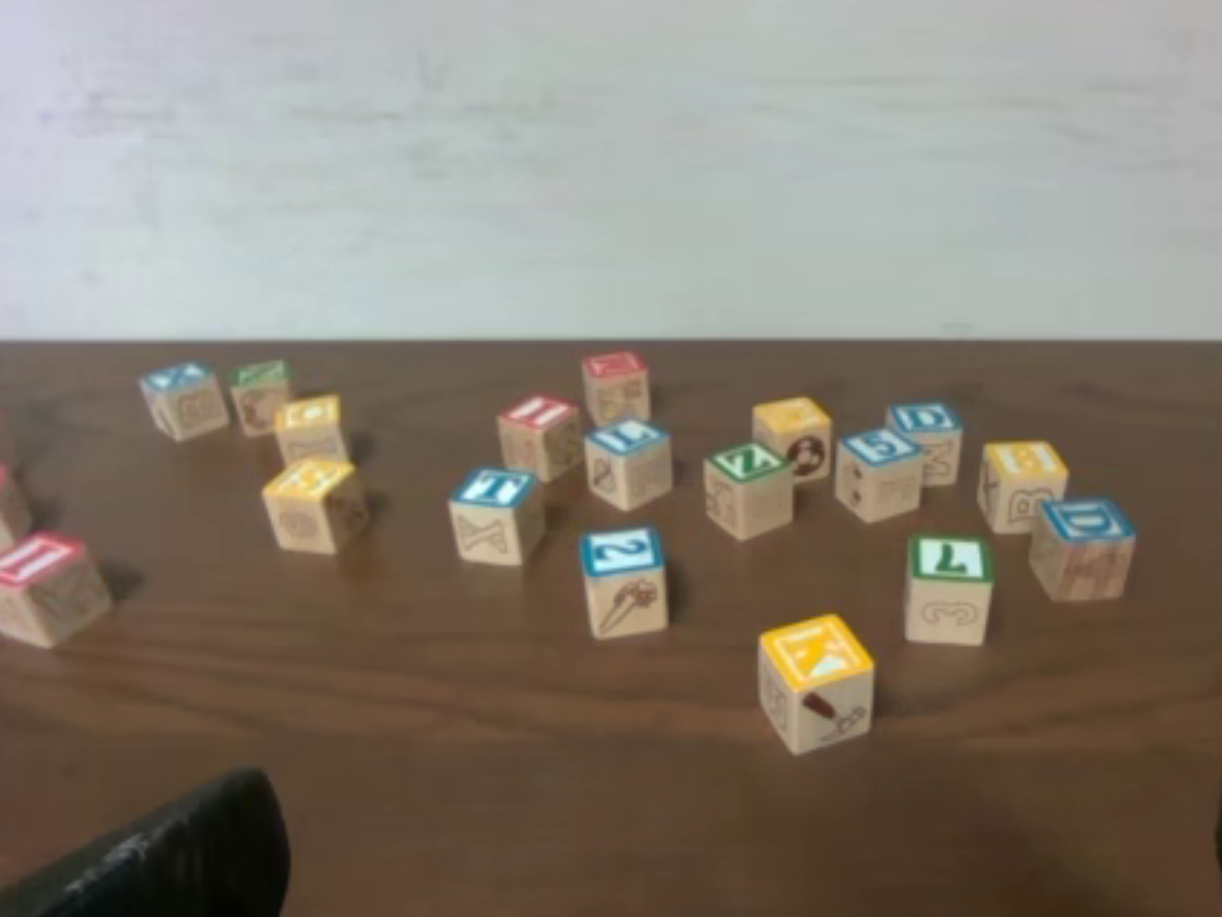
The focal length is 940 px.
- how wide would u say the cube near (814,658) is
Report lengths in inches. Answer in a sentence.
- Side to side, the width of the cube near (814,658) is about 1.5 inches.
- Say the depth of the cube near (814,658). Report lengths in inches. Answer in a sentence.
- From the viewpoint of this photo, the cube near (814,658) is 12.2 inches away.
